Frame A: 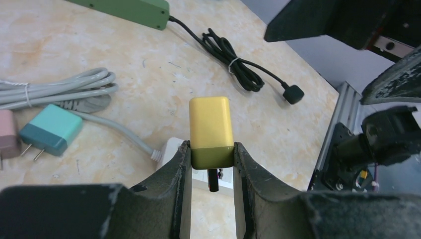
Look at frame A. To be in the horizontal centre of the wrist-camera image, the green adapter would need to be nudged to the right.
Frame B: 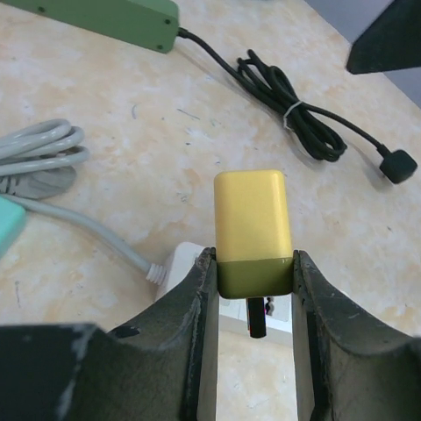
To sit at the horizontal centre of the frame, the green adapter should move right.
